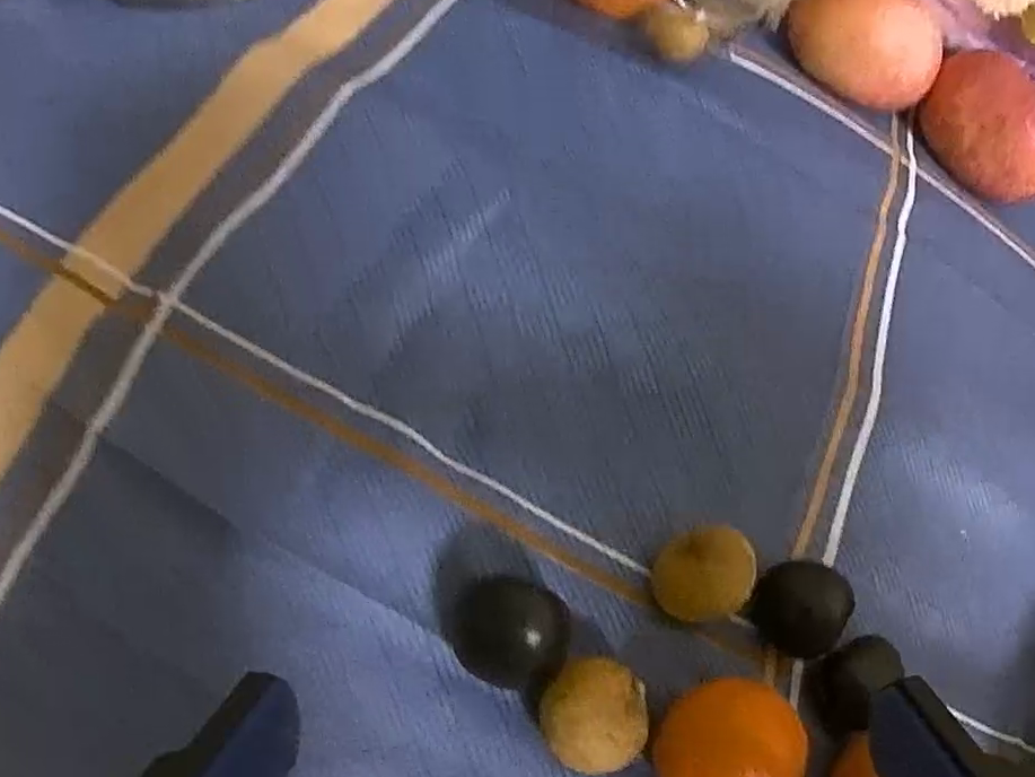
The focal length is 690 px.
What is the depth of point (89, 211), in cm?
16.2
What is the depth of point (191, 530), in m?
0.148
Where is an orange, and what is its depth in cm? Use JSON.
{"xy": [727, 753], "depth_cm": 14.0}
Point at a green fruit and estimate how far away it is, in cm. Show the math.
Position in the image: (702, 575)
Edge pixels: (652, 587), (755, 561)
Span in pixels = sqrt((755 - 652)^2 + (587 - 561)^2) = 106 px
Actual span ≈ 2.6 cm
Distance from the camera = focal length * actual span / span in pixels = 690 * 2.6 / 106 = 16.9 cm
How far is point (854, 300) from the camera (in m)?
0.225
